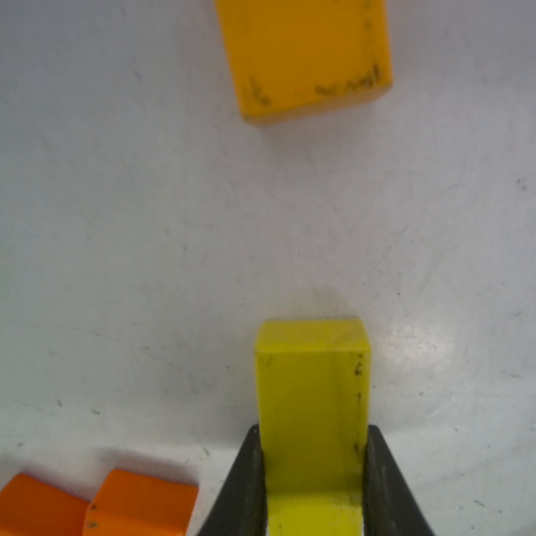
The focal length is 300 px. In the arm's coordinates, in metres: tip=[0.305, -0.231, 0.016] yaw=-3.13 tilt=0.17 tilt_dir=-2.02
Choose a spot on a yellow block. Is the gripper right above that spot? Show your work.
Yellow block: at (311, 354)
Going straight down, the gripper lands at: (310, 439)
Offset right in the picture ≈ -0.001 m
Offset up in the picture ≈ 0.038 m
Picture right, in the arm's axes = (cos(yaw), sin(yaw)) = (cos(-3.13), sin(-3.13)) = (-1.000, -0.012)
Picture up, in the arm's axes = (-sin(yaw), cos(yaw)) = (0.012, -1.000)
Move = offset right × picture right + offset up × picture up = -0.001 × (-1.000, -0.012) + 0.038 × (0.012, -1.000) = (0.001, -0.038) m
Goal = tip + move = (0.305, -0.231) + (0.001, -0.038) = (0.306, -0.269) m
Distance to move = √(0.001² + (-0.038)²) = 0.038 m
Lined up (within 0.02 m)? 0.038 ≥ 0.02, so no
